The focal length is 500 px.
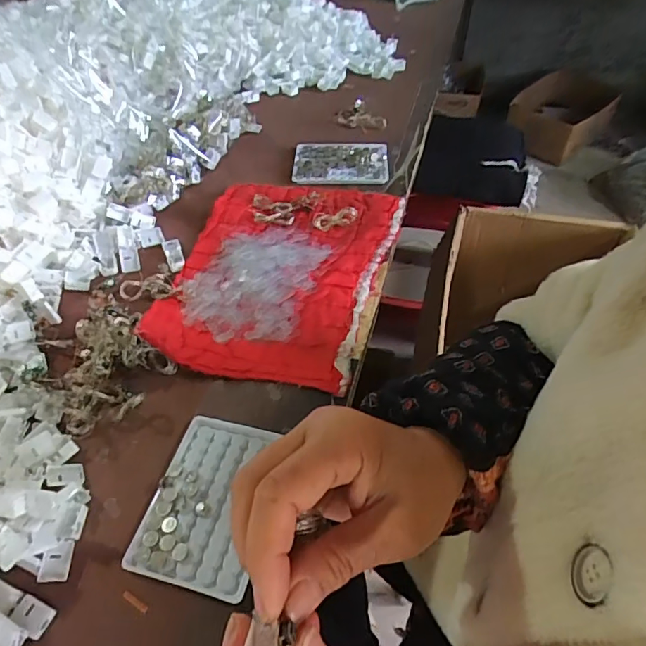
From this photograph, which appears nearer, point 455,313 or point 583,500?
point 583,500

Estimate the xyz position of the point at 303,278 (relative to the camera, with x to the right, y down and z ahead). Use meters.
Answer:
(-0.021, -0.049, 0.547)

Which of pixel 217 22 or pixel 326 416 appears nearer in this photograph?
pixel 326 416

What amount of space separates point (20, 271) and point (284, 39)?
66.7 centimetres

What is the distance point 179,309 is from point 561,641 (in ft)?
1.40

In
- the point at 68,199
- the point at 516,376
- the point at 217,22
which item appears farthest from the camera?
the point at 217,22

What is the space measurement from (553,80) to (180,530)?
95.65 inches

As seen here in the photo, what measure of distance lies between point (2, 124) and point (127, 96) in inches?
12.65

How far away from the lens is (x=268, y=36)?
3.084 feet

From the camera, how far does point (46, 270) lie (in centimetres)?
54.7

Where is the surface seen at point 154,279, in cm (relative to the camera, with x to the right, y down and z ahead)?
(-18.5, -4.7, 54.6)

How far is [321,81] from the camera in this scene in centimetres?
87.7

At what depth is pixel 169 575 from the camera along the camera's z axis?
35.9 centimetres

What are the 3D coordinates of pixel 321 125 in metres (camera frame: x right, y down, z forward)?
(-0.003, -0.331, 0.836)

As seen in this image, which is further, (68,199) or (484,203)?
(484,203)

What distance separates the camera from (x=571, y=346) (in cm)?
27.6

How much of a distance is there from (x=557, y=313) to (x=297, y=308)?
257 mm

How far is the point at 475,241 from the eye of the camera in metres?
0.99

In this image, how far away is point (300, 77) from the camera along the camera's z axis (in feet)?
2.91

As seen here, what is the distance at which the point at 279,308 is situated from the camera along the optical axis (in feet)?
1.71

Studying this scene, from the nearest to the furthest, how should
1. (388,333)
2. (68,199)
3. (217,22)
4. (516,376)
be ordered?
(516,376) → (68,199) → (217,22) → (388,333)

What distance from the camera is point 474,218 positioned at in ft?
3.22

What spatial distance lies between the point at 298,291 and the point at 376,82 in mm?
532
